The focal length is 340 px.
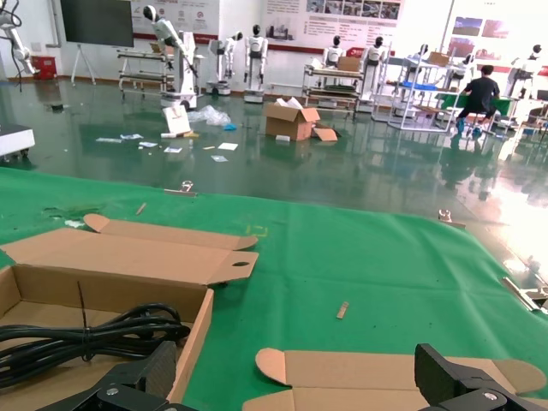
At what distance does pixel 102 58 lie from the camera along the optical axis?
613.9 centimetres

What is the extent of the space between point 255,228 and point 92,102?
5423 millimetres

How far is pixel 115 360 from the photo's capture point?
344 mm

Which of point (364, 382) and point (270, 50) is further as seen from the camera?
point (270, 50)

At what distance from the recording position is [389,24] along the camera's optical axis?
570.7 cm

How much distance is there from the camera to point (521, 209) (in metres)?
3.00

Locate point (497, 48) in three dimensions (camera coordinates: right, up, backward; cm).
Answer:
(345.5, 248.1, -515.8)

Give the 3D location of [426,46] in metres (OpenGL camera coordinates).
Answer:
(2.426, 2.590, -5.340)

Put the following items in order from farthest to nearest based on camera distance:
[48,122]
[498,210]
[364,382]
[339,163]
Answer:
[48,122], [339,163], [498,210], [364,382]

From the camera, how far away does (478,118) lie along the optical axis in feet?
17.58

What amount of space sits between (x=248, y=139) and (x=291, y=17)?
3301mm

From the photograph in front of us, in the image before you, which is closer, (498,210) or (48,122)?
(498,210)

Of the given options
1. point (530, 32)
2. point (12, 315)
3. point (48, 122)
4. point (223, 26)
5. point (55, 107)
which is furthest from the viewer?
point (223, 26)

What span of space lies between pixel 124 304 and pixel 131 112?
498.3cm

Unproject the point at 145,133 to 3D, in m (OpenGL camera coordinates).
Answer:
(-1.536, 0.878, -3.930)

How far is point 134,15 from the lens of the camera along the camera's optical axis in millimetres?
6126

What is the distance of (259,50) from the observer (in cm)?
625.8

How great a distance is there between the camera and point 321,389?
330 millimetres

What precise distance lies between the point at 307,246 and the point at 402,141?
15.480 ft

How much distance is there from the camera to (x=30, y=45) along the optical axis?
5717 mm

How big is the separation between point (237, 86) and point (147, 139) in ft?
11.10

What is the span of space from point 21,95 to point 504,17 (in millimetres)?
7416

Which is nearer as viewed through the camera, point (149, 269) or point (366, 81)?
point (149, 269)
